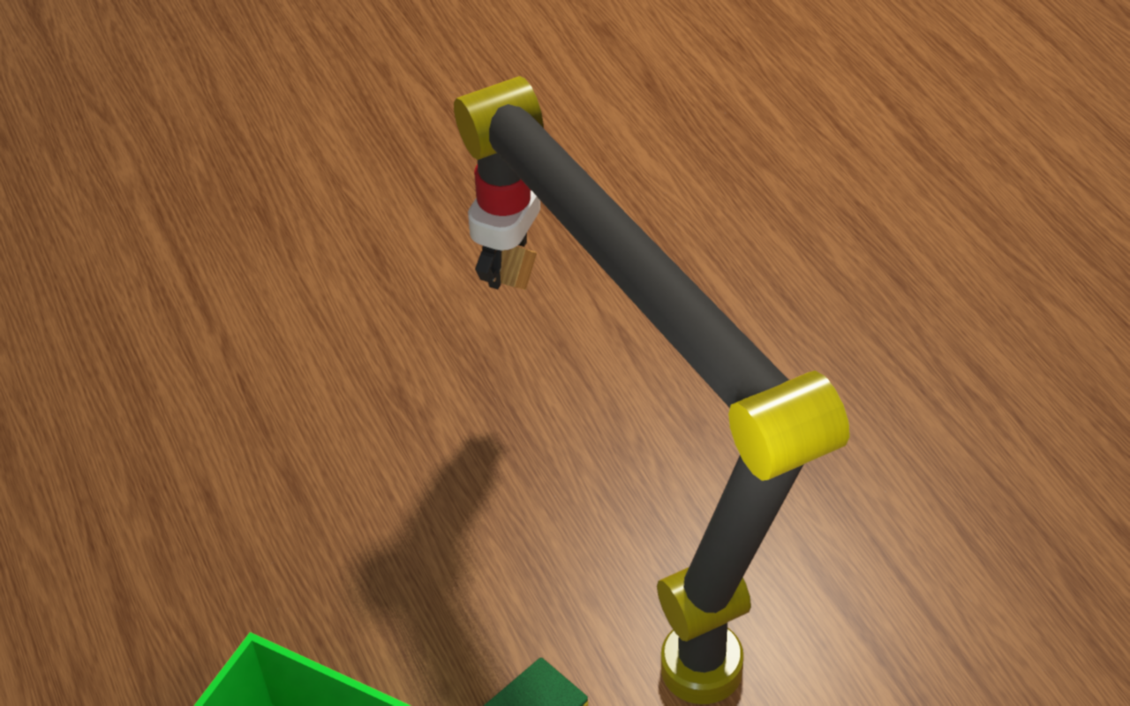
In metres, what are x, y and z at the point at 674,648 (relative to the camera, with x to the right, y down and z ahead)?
(0.110, 0.297, 1.750)

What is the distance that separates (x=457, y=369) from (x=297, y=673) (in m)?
0.504

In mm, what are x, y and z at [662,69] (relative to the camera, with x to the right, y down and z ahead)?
(137, -399, 2441)

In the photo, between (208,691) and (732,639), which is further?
(732,639)

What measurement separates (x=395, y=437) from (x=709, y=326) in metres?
0.697

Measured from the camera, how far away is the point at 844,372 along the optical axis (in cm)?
203.9

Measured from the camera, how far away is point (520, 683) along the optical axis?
173.6cm

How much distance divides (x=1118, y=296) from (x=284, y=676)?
1096 mm

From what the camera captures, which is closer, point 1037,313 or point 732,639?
point 732,639

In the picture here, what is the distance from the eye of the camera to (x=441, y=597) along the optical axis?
1.847m

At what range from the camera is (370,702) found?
5.391ft

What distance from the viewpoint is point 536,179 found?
1.605 m

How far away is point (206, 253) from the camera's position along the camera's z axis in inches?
87.62

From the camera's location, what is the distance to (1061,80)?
7.823ft

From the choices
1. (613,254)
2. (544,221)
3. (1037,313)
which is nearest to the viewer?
(613,254)

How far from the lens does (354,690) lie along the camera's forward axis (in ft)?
5.385

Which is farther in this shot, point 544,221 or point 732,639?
point 544,221

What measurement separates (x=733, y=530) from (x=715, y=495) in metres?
0.461

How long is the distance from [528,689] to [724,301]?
0.608 metres

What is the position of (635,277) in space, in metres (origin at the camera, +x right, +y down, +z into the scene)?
(0.059, -0.064, 1.465)

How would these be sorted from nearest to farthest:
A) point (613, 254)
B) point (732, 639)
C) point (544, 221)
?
1. point (613, 254)
2. point (732, 639)
3. point (544, 221)

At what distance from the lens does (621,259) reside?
1.484 m

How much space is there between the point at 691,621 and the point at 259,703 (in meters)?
0.447
